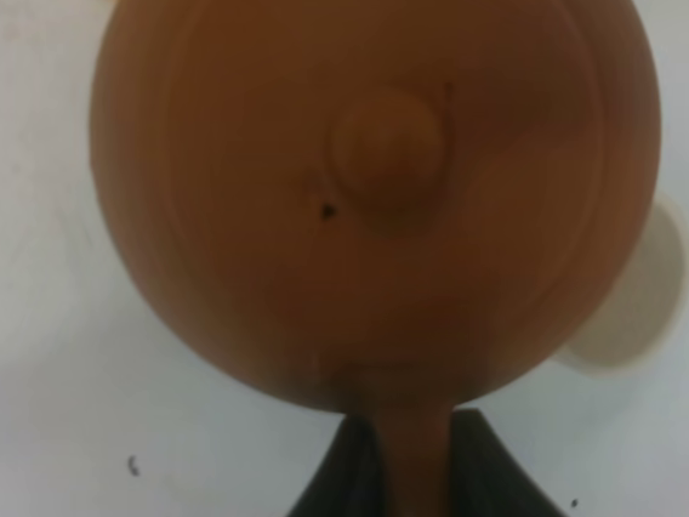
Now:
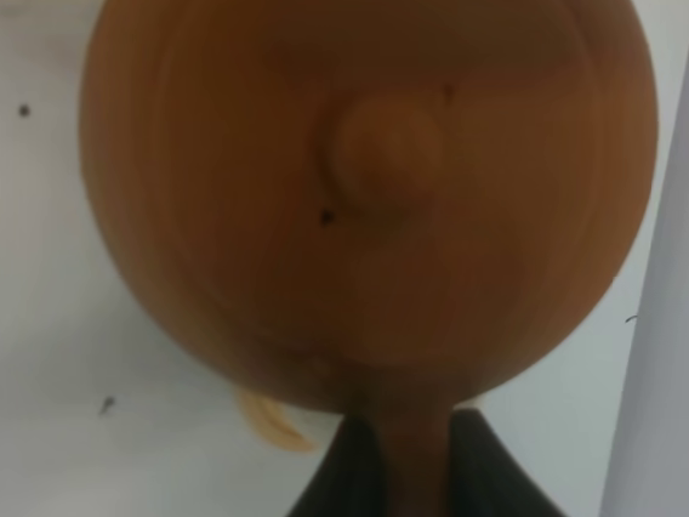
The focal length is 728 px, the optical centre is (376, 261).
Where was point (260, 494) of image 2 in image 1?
[493, 409]
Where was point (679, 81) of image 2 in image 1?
out of view
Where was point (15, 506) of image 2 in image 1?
[287, 428]
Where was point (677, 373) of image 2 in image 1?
out of view
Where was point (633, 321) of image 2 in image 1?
out of view
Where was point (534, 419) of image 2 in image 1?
out of view
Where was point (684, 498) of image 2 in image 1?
out of view
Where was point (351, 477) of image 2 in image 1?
on the gripper
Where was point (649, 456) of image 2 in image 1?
out of view
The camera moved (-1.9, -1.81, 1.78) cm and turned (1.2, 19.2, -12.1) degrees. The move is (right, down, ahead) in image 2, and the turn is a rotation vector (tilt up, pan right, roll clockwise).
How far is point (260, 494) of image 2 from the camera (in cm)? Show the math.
In image 1: (493, 409)
Lens distortion: small
With the camera's turn undone = (493, 409) rotated by (-1.2, -19.2, 12.1) degrees = (212, 422)
Parallax in y = 422 - 494 = -72 px
Pixels from centre = 422 - 261 = 161 px
Depth = (focal length * move down - pixels from centre * move ahead) / parallax = (728 * (-1.81) - 161 * 1.78) / (-72) = (-1317.68 - 286.58) / (-72) = -1604.26 / (-72) = 22.3 cm
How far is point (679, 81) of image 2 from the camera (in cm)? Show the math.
In image 1: out of view, so can't triangulate
Estimated depth ~ 36.1 cm
